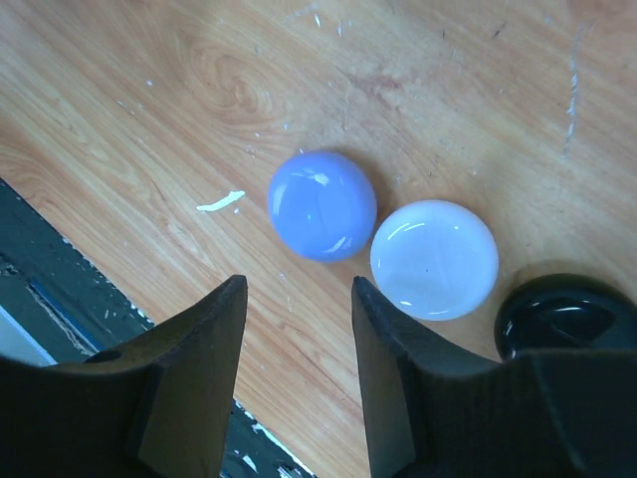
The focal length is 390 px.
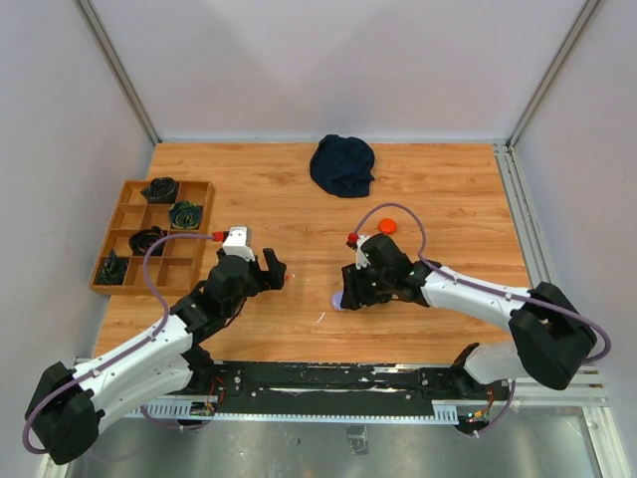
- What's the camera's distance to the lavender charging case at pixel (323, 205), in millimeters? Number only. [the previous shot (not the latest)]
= 158
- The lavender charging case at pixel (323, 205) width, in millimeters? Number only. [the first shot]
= 48
